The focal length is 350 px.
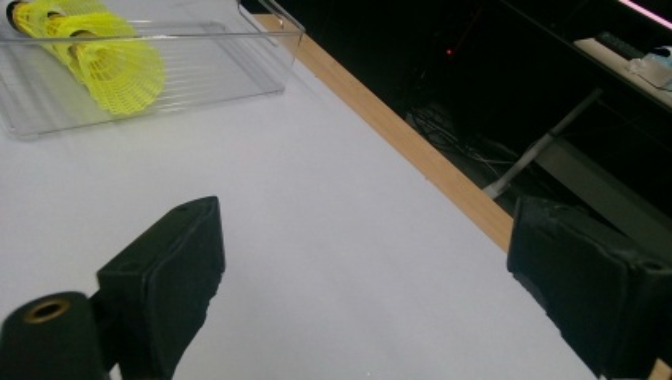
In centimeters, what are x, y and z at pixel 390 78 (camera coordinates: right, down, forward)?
(25.2, -50.8, 156.6)

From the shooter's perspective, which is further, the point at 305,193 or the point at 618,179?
the point at 618,179

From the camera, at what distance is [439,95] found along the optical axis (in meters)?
1.97

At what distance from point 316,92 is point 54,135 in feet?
0.88

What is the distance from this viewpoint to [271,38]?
331 mm

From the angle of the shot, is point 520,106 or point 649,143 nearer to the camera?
point 649,143

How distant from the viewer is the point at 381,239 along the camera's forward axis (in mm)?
313

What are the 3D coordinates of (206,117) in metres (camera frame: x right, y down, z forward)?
(-0.124, -0.070, 0.333)

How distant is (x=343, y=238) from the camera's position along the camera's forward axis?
298 mm

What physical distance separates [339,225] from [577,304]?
23.9cm

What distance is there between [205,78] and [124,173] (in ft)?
0.37

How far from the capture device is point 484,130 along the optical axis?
1780mm

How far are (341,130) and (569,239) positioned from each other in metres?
0.34

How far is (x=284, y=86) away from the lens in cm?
40.2

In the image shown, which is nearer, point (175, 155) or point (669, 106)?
point (175, 155)

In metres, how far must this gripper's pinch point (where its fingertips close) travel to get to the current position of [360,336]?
0.17

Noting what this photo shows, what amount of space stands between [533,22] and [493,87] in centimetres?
82.6

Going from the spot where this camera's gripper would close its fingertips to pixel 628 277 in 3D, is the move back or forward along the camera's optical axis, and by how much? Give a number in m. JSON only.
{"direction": "back", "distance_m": 0.052}

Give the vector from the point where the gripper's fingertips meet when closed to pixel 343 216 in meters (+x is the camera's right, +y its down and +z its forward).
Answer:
(-0.002, 0.017, 0.203)

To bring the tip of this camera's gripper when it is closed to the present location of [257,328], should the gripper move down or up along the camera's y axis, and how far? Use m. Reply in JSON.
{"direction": "down", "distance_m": 0.083}

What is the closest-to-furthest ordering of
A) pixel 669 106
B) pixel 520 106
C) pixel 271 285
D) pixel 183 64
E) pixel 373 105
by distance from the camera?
pixel 271 285, pixel 183 64, pixel 373 105, pixel 669 106, pixel 520 106

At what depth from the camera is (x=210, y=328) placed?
212 mm

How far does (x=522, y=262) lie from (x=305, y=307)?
182 mm

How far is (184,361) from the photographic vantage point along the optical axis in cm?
19.6

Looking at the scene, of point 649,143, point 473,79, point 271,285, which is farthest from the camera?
point 473,79

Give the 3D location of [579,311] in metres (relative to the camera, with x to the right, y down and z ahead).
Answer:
(0.051, 0.025, 0.071)

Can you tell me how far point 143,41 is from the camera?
0.25m
